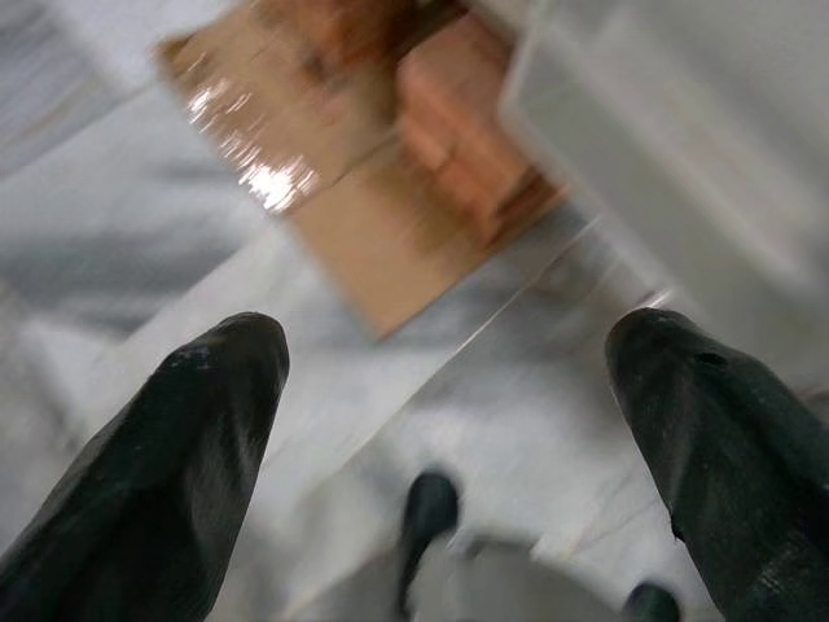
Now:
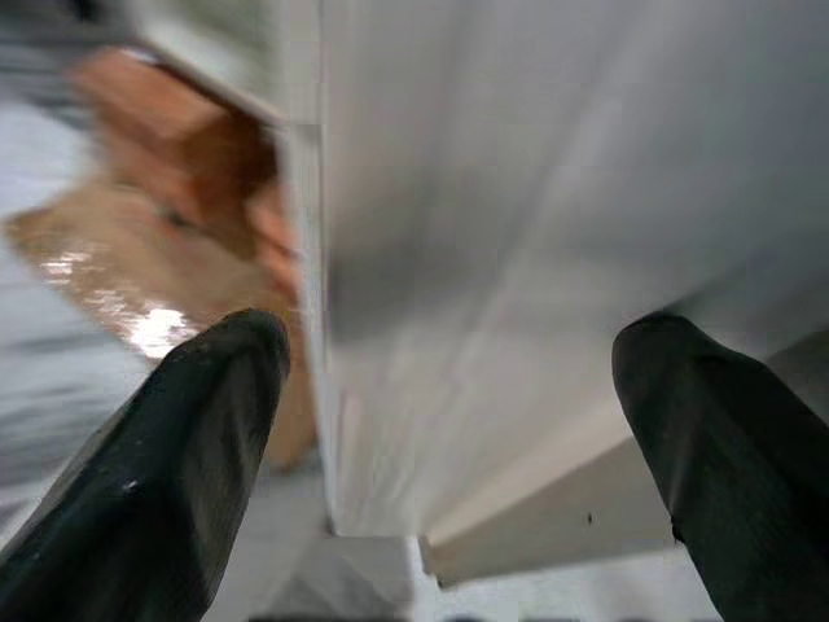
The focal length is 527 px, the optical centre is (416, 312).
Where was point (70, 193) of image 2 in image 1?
[216, 23]
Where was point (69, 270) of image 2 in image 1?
[205, 103]
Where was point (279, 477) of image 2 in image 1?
[378, 347]
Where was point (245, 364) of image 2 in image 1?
on the gripper
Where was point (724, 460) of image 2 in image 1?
on the gripper
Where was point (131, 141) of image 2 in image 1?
out of view
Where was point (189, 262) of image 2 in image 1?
[322, 115]
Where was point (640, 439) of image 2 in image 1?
on the gripper
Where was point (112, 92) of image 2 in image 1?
out of view
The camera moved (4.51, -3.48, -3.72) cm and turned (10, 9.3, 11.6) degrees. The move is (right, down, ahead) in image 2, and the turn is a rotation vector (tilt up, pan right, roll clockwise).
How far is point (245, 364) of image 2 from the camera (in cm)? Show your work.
Match in image 1: it moves with the camera, so can't triangulate
Estimated depth ≈ 7.8 cm
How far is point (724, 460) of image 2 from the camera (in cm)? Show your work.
Match in image 1: it moves with the camera, so can't triangulate
Estimated depth ≈ 6.8 cm
